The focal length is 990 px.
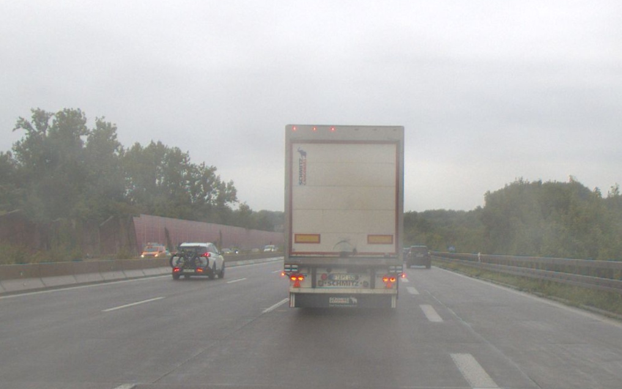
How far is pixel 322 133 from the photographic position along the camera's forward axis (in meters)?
20.6

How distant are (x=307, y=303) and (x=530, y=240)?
146 ft

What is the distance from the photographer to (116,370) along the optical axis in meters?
12.1

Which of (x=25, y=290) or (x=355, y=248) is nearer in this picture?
(x=355, y=248)

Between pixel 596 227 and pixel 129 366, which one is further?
pixel 596 227

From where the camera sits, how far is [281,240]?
20520 mm

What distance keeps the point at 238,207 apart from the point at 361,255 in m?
2.69

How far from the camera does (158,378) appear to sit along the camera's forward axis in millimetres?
11250

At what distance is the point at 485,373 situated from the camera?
11716 mm

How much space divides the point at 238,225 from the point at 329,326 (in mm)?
3271

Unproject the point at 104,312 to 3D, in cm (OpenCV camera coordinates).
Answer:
(-455, 249, 2208)

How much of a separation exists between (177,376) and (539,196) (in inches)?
2744

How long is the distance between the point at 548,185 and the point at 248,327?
63.2m

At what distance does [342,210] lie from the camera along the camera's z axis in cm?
2053

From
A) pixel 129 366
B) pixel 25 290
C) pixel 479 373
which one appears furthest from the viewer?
pixel 25 290

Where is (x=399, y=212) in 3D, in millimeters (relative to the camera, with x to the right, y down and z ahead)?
(1842, 356, 20423)

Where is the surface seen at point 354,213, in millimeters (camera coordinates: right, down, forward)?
(911, 379, 20511)

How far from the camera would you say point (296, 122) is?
20.6 meters

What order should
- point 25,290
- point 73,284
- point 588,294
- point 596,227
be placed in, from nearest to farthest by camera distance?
point 588,294 < point 25,290 < point 73,284 < point 596,227

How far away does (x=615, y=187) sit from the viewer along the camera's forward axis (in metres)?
57.7

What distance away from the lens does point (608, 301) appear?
79.6 feet

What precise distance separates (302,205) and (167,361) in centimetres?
820

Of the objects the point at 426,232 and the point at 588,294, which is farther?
the point at 588,294
